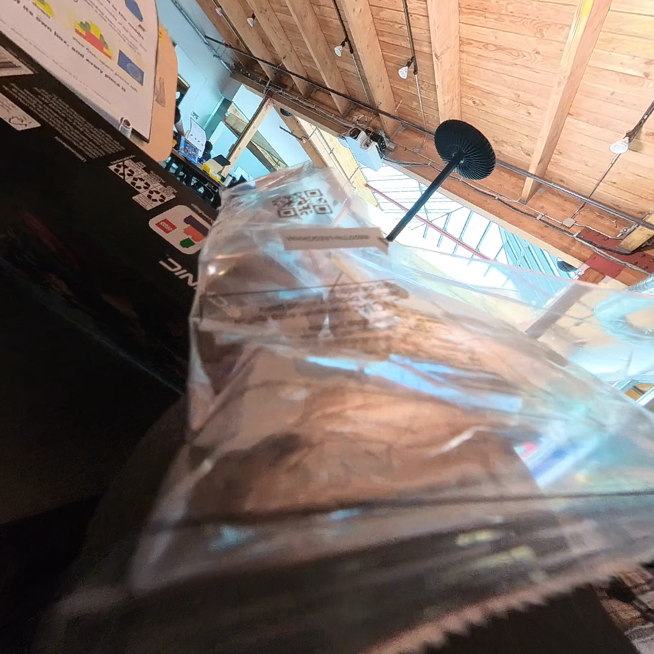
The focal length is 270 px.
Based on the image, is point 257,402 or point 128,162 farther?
point 128,162

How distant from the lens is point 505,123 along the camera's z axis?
325.7cm

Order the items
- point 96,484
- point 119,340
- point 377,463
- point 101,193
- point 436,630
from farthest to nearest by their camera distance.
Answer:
1. point 119,340
2. point 101,193
3. point 96,484
4. point 377,463
5. point 436,630

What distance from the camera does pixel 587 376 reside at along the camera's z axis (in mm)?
133

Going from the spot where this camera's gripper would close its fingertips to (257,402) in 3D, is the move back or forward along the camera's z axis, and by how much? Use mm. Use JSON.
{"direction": "back", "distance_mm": 77}

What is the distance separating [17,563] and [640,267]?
485.3cm

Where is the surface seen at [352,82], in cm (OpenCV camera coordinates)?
(42.3, -413.0, 463.0)

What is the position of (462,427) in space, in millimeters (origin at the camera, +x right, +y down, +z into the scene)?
(34, 25, 69)

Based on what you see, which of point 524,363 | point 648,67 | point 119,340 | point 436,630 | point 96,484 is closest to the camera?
point 436,630

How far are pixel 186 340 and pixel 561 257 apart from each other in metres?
4.725

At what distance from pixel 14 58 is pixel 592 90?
149.17 inches

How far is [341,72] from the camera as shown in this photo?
4596 millimetres

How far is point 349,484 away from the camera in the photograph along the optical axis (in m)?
0.054

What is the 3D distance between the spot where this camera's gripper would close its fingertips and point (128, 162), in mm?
205

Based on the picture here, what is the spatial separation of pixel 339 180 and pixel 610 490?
0.226 m

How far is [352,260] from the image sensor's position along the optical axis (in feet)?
0.436

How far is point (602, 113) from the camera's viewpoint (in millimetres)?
2463

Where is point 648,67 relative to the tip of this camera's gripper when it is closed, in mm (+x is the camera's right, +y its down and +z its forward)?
(2353, -1881, 1857)

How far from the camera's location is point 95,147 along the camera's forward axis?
0.213 m

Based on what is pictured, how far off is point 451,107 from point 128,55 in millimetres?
4261

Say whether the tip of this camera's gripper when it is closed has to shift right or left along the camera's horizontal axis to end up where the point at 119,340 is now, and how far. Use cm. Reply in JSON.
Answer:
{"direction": "left", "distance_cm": 20.0}

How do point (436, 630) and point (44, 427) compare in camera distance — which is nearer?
point (436, 630)

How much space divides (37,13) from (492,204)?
15.629ft

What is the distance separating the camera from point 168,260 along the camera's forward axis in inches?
8.17

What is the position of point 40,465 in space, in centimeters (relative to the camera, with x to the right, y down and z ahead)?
(-17.6, 8.5, 16.9)

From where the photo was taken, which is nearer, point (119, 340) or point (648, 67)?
point (119, 340)

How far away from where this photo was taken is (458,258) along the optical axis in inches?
12.07
